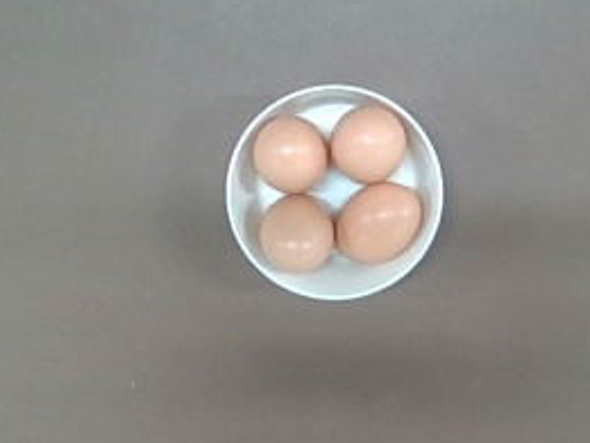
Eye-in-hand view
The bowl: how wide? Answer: 120 mm
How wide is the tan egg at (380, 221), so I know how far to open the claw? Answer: 47 mm
